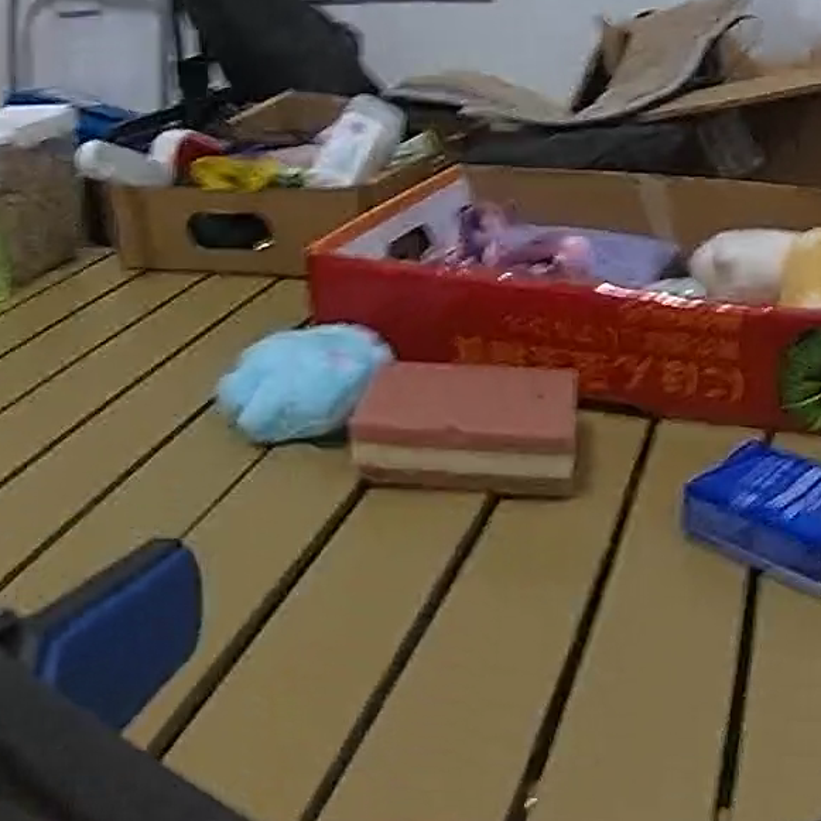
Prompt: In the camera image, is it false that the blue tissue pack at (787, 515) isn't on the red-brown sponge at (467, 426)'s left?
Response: no

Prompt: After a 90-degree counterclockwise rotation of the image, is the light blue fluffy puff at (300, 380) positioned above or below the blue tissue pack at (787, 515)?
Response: below

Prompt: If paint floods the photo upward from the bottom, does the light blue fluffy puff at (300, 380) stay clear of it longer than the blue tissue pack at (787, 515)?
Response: yes

